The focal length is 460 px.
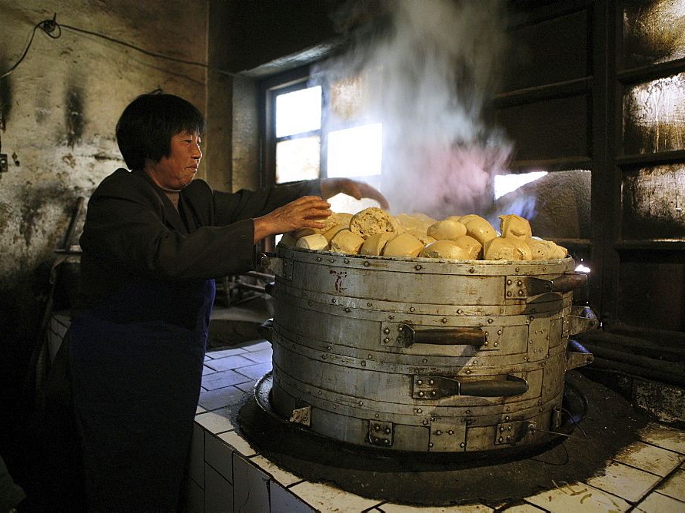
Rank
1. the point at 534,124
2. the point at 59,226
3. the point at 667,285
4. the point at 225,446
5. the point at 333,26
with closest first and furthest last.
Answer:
the point at 225,446, the point at 667,285, the point at 534,124, the point at 333,26, the point at 59,226

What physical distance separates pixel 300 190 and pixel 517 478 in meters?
2.10

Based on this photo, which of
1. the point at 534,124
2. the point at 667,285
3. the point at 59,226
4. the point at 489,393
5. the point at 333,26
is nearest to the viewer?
the point at 489,393

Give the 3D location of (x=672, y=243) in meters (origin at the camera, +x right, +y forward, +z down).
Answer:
(2.05, 2.79, -0.08)

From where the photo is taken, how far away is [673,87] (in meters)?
2.77

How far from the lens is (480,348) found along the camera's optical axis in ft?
6.02

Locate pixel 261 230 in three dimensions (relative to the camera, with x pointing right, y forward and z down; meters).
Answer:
(-0.36, 2.05, -0.11)

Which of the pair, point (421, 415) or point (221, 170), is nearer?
point (421, 415)

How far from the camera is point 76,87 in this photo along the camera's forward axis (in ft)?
18.3

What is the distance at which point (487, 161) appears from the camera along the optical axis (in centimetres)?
369

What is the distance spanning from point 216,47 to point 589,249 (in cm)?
551

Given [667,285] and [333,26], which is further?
[333,26]

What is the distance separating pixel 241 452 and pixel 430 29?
11.6 ft

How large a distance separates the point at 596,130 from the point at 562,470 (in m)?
2.23

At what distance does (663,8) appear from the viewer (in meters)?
2.80

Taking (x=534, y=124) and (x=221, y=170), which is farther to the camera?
(x=221, y=170)

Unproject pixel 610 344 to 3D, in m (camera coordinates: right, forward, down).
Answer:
(1.79, 3.01, 0.59)

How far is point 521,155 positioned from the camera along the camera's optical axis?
350cm

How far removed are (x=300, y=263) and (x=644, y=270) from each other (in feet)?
7.64

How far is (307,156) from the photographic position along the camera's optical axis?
5.85 meters

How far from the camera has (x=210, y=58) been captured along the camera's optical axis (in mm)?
6465

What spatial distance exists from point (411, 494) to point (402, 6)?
3852 mm

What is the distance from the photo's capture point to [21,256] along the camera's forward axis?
545 centimetres
